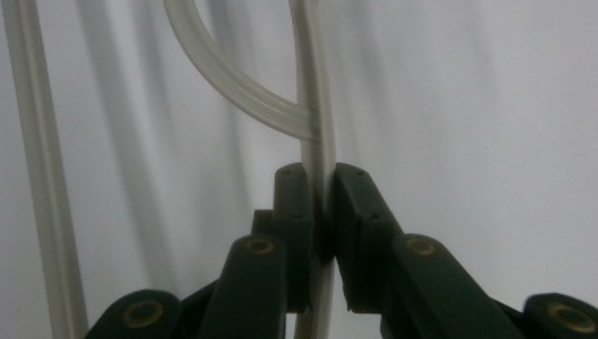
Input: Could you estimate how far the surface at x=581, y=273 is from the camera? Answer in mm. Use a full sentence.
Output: The camera sees the surface at x=581, y=273 at a depth of 219 mm.
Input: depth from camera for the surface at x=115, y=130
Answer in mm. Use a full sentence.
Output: The distance between the lens and the surface at x=115, y=130 is 151 mm.
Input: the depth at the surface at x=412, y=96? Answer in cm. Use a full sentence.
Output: Relative to the camera, the surface at x=412, y=96 sits at a depth of 19.5 cm.
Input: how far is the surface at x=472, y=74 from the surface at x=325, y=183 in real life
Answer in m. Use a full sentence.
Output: The Euclidean distance from the surface at x=325, y=183 to the surface at x=472, y=74 measures 0.165 m.
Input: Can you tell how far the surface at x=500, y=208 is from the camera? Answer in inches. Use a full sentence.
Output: In this image, the depth of the surface at x=500, y=208 is roughly 8.1 in.
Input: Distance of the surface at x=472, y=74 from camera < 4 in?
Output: No.
